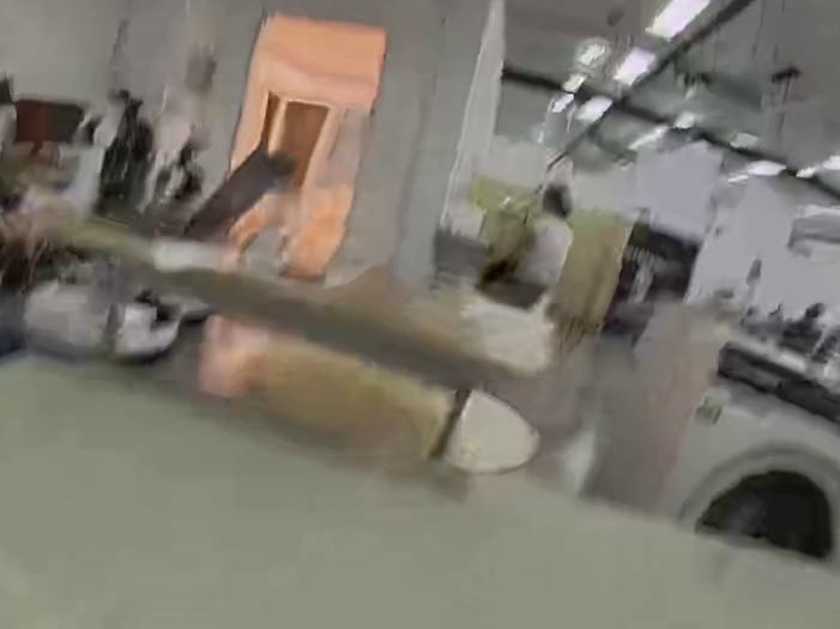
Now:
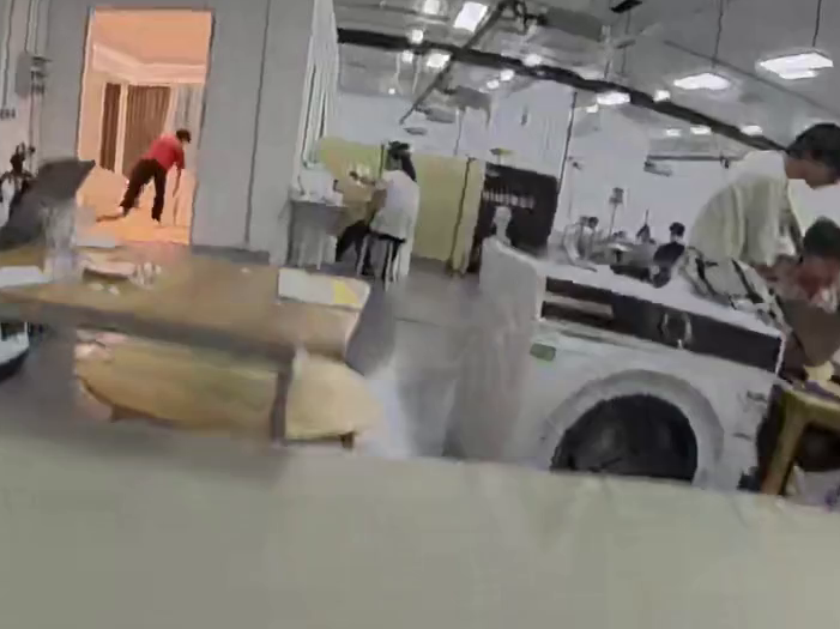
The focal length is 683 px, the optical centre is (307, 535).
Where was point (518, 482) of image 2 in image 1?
[683, 537]
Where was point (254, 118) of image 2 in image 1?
[413, 145]
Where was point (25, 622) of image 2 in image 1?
[233, 595]
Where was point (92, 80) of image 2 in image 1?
[256, 88]
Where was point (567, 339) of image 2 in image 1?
[733, 404]
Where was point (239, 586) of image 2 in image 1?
[440, 594]
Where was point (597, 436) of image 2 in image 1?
[740, 509]
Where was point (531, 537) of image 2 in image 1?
[699, 592]
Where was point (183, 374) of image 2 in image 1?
[348, 387]
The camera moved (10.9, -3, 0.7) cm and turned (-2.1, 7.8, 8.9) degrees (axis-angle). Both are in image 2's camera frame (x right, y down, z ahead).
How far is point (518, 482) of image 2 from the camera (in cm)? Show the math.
In image 1: (683, 537)
Lens distortion: too large to triangulate
Estimated depth ~ 98.6 cm
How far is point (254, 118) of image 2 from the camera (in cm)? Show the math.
In image 1: (413, 145)
Lens distortion: too large to triangulate
Estimated depth ~ 515.9 cm
